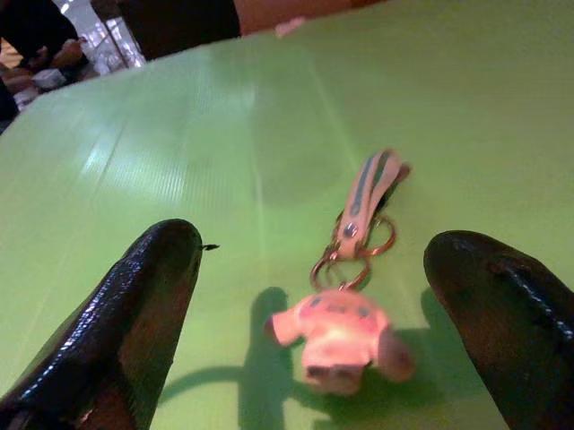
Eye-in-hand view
### what depth is the striped strap at
Approximately 19.0 cm.

### Is a pink shirt-shaped charm visible?
yes

